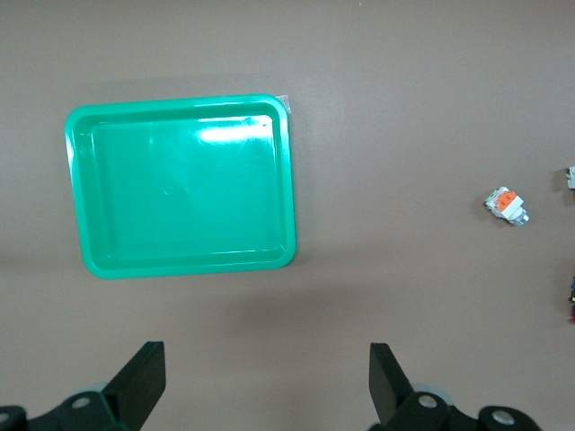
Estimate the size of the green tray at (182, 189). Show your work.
Physical size ≈ 33.1 cm
Edges: (74, 194), (291, 180)
Apparent size = √((291 − 74)² + (194 − 180)²) = 217 px
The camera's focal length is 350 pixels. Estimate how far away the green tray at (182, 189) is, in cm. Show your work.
Depth = focal length × physical size ÷ apparent size = 350 × 33.1 ÷ 217 = 53.4 cm
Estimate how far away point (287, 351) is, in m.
0.586
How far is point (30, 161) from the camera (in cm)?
54.5
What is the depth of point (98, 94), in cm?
53.3
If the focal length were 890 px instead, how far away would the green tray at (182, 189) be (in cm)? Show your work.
Depth = focal length × physical size ÷ apparent size = 890 × 33.1 ÷ 217 = 135.8 cm
